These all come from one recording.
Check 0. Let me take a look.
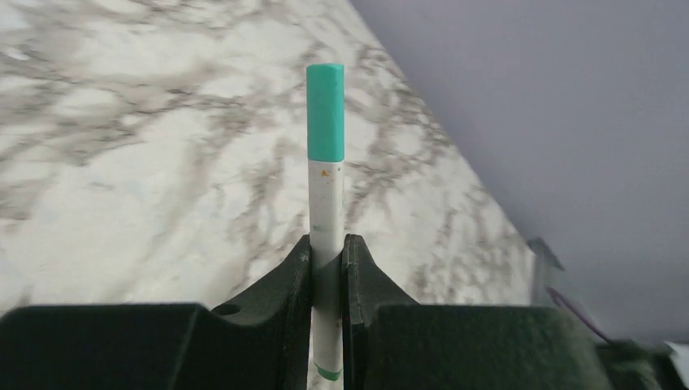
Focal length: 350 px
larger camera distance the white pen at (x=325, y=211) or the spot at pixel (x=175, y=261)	The spot at pixel (x=175, y=261)
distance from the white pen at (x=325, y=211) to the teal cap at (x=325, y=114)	0.032 metres
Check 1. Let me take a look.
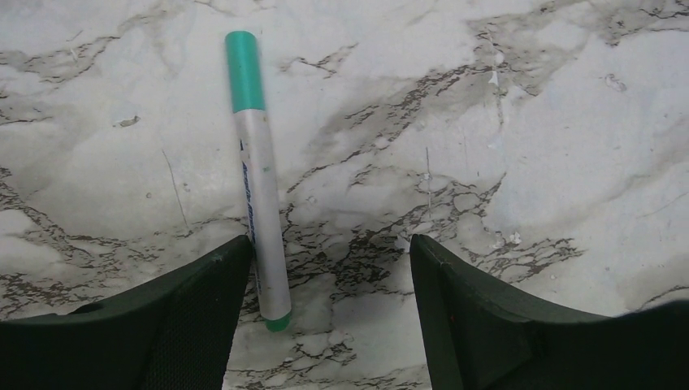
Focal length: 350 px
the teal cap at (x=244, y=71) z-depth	0.140 metres
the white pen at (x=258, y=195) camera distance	0.146 metres
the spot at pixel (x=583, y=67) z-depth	0.164 metres
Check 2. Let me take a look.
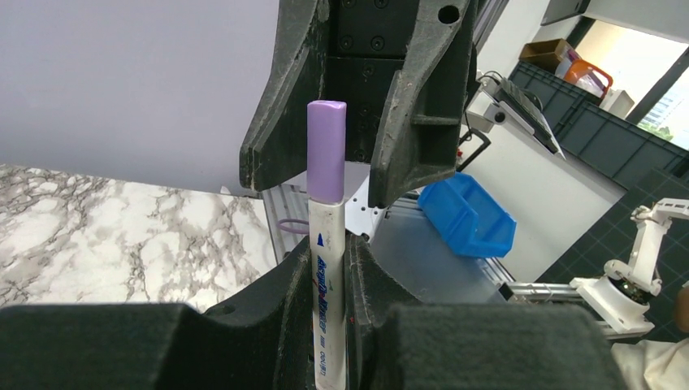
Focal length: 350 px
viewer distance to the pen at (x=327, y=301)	0.125 metres
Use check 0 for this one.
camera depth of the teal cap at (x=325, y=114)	0.107 metres
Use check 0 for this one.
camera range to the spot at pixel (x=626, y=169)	0.579 metres
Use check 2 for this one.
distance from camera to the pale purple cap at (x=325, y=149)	0.109 metres
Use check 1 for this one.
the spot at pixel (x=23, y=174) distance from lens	0.139 metres
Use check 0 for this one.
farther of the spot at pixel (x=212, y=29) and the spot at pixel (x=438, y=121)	The spot at pixel (x=438, y=121)
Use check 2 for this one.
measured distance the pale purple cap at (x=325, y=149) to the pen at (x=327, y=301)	0.054 metres
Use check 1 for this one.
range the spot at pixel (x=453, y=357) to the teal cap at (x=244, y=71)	0.126 metres
